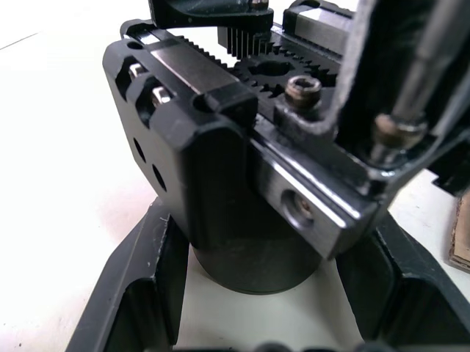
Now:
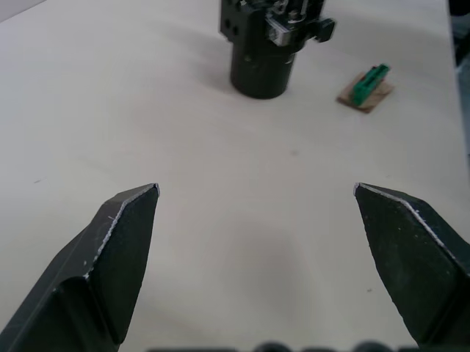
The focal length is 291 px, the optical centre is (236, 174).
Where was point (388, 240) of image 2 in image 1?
on the gripper
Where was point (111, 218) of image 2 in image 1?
on the gripper
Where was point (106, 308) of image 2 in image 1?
on the gripper
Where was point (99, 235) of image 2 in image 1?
on the gripper
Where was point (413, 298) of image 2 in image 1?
on the gripper
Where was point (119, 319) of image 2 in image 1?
on the gripper
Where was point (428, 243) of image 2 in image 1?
on the gripper
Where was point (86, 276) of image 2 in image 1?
on the gripper
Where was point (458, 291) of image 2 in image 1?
on the gripper
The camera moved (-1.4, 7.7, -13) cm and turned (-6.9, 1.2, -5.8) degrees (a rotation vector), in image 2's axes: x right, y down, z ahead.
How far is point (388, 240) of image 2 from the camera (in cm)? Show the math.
Match in image 1: it moves with the camera, so can't triangulate
Estimated depth ≈ 8.0 cm
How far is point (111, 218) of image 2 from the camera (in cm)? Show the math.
Match in image 1: it moves with the camera, so can't triangulate
Estimated depth ≈ 6.9 cm
